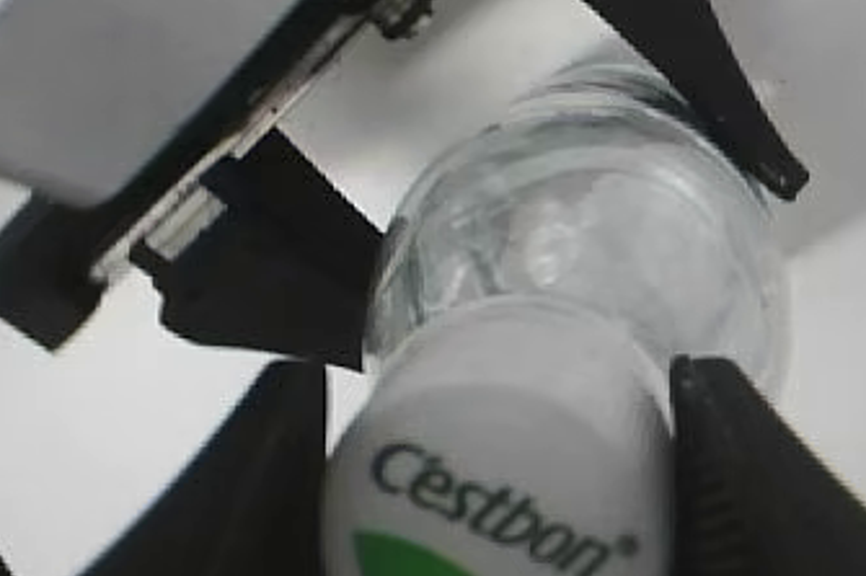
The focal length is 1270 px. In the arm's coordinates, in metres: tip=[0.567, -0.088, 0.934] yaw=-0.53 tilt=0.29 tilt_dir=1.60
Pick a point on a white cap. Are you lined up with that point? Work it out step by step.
White cap: at (497, 502)
Spot straight below the gripper: (502, 463)
Offset right in the image ~ 0.002 m
Offset up in the image ~ 0.005 m, after correcting for the viewing angle (in raw pixels, the point is below the landing spot)
Image right, in the arm's axes = (cos(yaw), sin(yaw)) = (cos(-0.53), sin(-0.53)) = (0.863, -0.506)
Image up, in the arm's axes = (-sin(yaw), cos(yaw)) = (0.506, 0.863)
Move = offset right * image right + offset up * image up = 0.002 * (0.863, -0.506) + 0.005 * (0.506, 0.863) = (0.004, 0.003) m
Goal = tip + move = (0.567, -0.088) + (0.004, 0.003) = (0.571, -0.085) m
Length of the move = sqrt(0.004**2 + 0.003**2) = 0.005 m
Lined up (within 0.02 m)? 0.005 < 0.02, so yes
